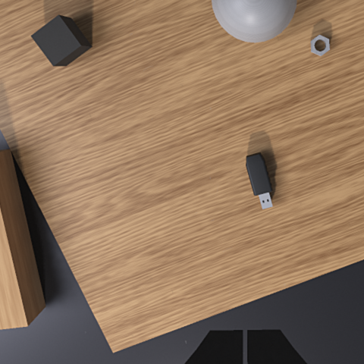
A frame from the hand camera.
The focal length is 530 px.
The approach depth from the fingertips to the block at pixel (61, 41) is about 28cm.
Centering the claw on the block at pixel (61, 41) means moving it 12cm to the left and 8cm up.
From the end effector fingertips to the plug it is 29cm.
The left-right offset of the nut with respect to the end effector is 6cm to the right.
